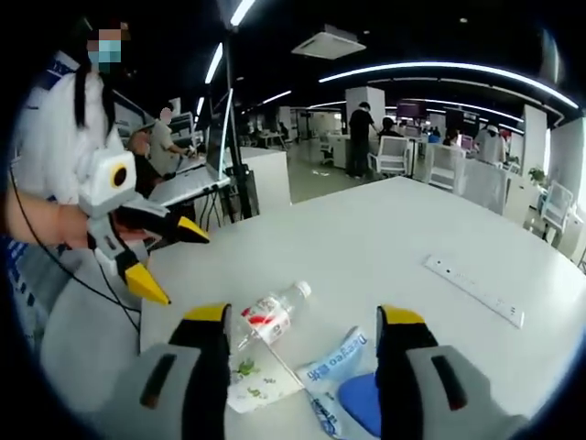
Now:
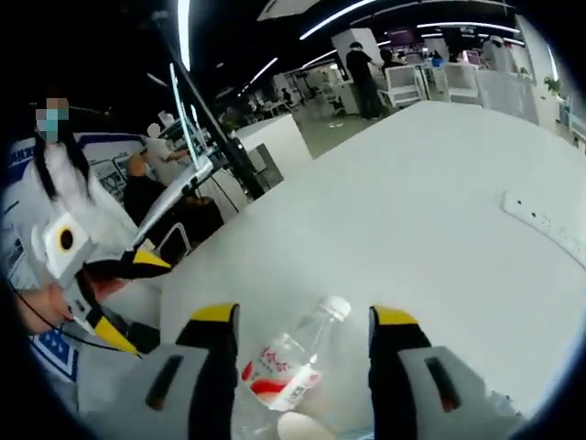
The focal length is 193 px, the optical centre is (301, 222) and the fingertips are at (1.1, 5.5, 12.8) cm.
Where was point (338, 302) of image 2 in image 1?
[305, 285]
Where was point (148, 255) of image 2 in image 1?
[191, 223]
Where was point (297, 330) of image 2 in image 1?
[280, 294]
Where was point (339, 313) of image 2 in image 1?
[305, 291]
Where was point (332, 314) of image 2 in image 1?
[301, 290]
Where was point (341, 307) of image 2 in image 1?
[306, 288]
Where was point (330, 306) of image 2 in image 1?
[300, 285]
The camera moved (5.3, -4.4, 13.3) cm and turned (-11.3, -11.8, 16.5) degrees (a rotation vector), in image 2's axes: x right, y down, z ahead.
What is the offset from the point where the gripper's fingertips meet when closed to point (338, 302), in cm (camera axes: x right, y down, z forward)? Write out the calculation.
In image 1: (305, 285)
Lens distortion: small
Without the rotation = (305, 285) rotated by (11.3, 11.8, -16.5) degrees = (356, 237)
Disparity in y = 237 − 302 = -65 px
Pixels from centre = 237 − 222 = 15 px
Depth = (focal length × move down − pixels from centre × move ahead) ÷ disparity = (193 × (-4.4) − 15 × 13.3) ÷ (-65) = (-849.2 − 199.5) ÷ (-65) = -1048.7 ÷ (-65) = 16.1 cm
Right of the camera ≈ 3.3 cm
Down from the camera ≈ 7.2 cm
From the fingertips = (right, down, depth) − fingertips = (3.3, 7.2, 16.1) − (1.1, 5.5, 12.8) = (2.2, 1.7, 3.3) cm
Is that point where the fingertips would close? no
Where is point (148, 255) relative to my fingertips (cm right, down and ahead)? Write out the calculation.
In image 1: (191, 223)
Lens distortion: too large to triangulate
Estimated depth ≈ 16.1 cm
Right of the camera ≈ -16.9 cm
Down from the camera ≈ 3.6 cm
From the fingertips = (right, down, depth) − fingertips = (-16.9, 3.6, 16.1) − (1.1, 5.5, 12.8) = (-18.0, -1.9, 3.3) cm
Is that point where the fingertips would close? no
